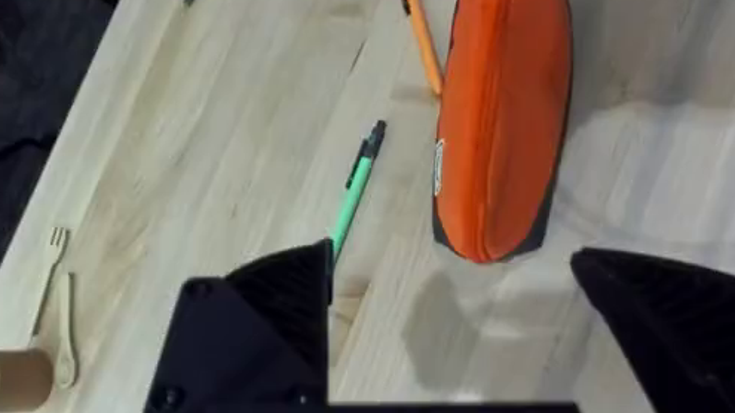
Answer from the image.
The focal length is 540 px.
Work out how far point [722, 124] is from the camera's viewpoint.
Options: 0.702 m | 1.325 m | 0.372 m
0.372 m
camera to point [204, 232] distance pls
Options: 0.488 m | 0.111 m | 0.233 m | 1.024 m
0.488 m
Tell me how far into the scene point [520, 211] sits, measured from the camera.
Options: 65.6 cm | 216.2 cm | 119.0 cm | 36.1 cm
36.1 cm
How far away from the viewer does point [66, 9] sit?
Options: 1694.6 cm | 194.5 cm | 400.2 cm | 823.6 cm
194.5 cm
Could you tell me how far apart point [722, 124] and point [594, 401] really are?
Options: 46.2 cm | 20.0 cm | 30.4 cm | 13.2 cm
20.0 cm
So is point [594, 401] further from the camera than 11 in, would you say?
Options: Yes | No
Yes
